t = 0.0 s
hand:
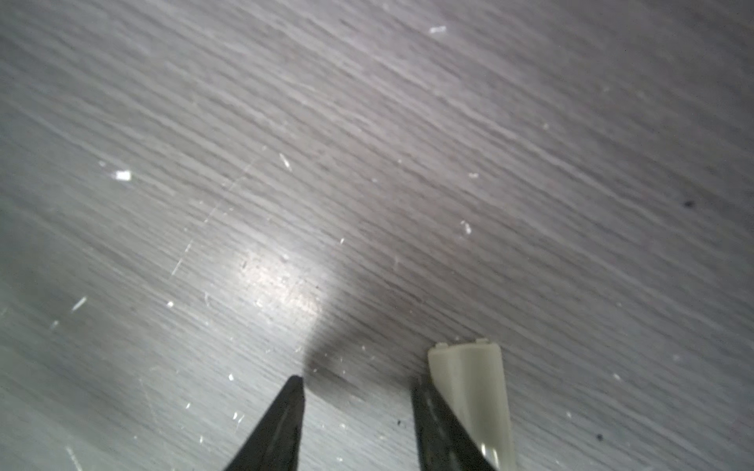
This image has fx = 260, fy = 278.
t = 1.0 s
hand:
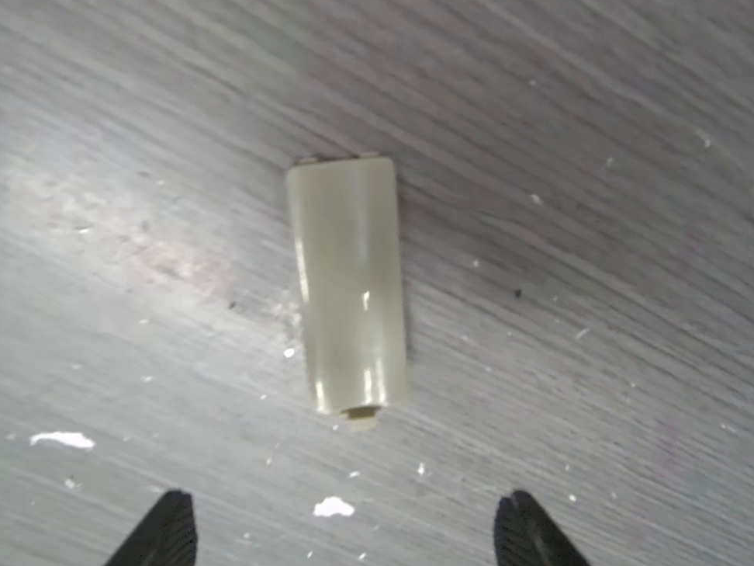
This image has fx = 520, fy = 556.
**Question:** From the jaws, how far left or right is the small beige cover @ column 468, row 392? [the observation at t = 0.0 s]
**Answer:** right: 1.5 inches

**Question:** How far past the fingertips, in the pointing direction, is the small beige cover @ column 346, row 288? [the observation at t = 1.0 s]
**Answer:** 1.7 inches

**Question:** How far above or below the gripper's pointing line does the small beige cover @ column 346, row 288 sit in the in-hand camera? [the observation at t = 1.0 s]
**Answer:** up: 0.7 inches

